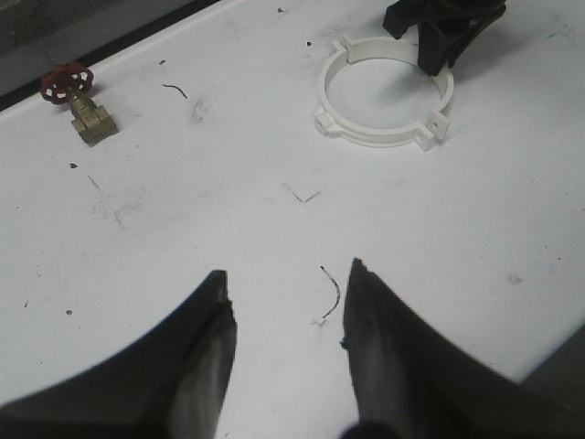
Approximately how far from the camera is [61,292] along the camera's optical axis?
1.208 feet

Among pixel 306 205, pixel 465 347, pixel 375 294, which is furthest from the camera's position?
pixel 306 205

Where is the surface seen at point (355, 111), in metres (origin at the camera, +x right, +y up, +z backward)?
(0.060, 0.086, -0.439)

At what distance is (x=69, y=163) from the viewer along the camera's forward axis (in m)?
0.430

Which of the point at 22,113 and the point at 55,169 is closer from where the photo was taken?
the point at 55,169

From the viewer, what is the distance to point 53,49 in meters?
0.464

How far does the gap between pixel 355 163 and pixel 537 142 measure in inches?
6.54

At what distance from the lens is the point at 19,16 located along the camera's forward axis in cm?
41.3

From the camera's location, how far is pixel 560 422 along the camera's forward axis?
0.060m

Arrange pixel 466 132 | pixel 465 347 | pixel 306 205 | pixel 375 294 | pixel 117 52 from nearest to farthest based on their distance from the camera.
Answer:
1. pixel 375 294
2. pixel 465 347
3. pixel 306 205
4. pixel 466 132
5. pixel 117 52

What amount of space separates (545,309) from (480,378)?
313mm

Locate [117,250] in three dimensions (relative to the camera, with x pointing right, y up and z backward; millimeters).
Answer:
(-150, -43, -383)

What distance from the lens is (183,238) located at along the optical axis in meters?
0.385

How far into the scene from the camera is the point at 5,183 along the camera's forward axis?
42.3 centimetres

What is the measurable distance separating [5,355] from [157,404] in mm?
359

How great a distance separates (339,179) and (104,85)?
0.888 ft

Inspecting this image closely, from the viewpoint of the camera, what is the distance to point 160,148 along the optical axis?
43.2cm

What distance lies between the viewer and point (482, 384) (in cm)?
7.0

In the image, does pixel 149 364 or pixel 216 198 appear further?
pixel 216 198

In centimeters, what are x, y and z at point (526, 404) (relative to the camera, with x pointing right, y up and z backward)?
(3.3, -2.9, -6.5)

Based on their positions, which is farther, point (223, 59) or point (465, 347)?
point (223, 59)

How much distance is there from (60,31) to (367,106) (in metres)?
0.316

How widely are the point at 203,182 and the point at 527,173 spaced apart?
288 mm
